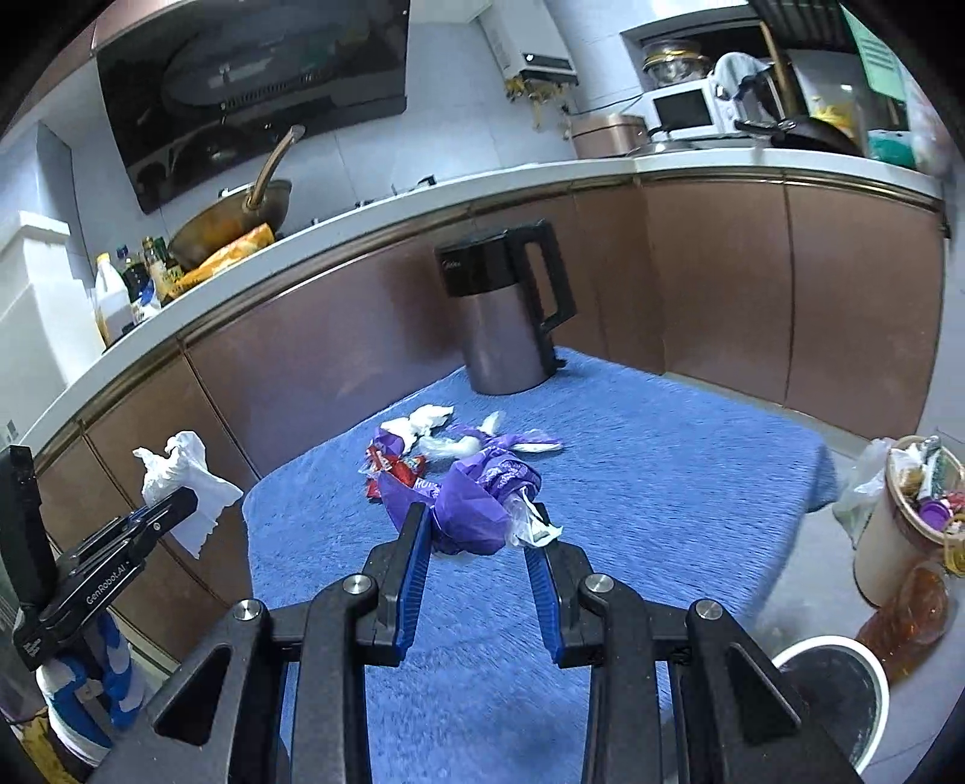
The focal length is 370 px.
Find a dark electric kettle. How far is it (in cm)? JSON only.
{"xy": [487, 273], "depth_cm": 48.8}
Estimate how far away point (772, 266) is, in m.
0.655
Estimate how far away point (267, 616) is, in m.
0.066
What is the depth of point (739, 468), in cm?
30.1
